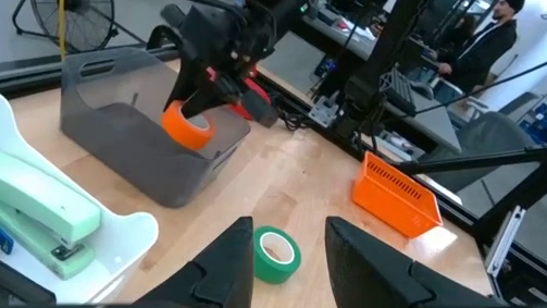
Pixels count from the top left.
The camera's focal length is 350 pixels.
The estimated depth of point (185, 140) from the camera is 409 mm.
The z-distance from the camera to the green stapler at (28, 202) is 248 mm.
The distance between the lens and point (544, 187) is 682 mm.
In the real scene, point (544, 187) and the green stapler at (28, 202) are separated by 815 mm, point to point.
From the viewpoint, point (520, 212) is farther than point (313, 251) by approximately 258 mm.
In this image, the depth of point (213, 107) is roughly 414 mm.
The segment joining point (69, 61) and point (520, 212) has a length of 810 mm.
Point (69, 61) sits 365 mm from the camera.
